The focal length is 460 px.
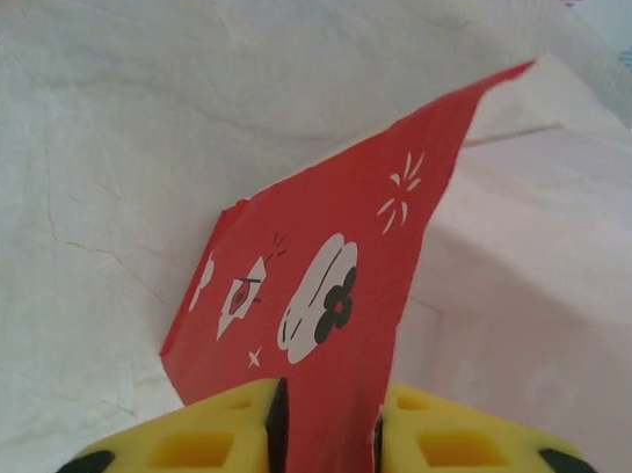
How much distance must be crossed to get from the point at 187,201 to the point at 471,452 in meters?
0.277

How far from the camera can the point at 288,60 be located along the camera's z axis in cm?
35.9

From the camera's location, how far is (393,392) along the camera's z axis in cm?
8.3

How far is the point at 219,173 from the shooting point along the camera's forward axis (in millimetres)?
329

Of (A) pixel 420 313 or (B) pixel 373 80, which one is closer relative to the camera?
(A) pixel 420 313

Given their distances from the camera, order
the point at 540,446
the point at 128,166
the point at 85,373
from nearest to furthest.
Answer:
the point at 540,446, the point at 85,373, the point at 128,166

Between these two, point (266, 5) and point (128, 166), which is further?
point (266, 5)

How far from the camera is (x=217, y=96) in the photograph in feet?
1.093

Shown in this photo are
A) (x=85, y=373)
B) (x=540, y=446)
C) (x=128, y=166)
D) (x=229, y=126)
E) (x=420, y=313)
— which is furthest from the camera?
(x=420, y=313)

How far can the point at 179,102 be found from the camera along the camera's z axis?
0.322 m

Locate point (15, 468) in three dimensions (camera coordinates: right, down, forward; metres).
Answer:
(-0.173, 0.134, 0.263)

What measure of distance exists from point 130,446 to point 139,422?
258 mm

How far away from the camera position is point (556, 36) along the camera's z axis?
1.618 feet

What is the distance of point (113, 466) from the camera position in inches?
2.39

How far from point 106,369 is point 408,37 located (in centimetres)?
36.3

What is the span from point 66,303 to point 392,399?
0.262m

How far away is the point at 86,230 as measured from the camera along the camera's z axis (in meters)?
0.290

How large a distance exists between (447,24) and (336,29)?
0.402 ft

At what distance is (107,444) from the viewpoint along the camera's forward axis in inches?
2.60

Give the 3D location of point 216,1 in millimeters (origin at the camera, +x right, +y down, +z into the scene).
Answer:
(-75, -177, 340)

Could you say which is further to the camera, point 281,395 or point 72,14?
point 72,14

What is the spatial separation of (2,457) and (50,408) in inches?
1.29

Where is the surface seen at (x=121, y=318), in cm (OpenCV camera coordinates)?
(-12.5, 5.3, 29.3)
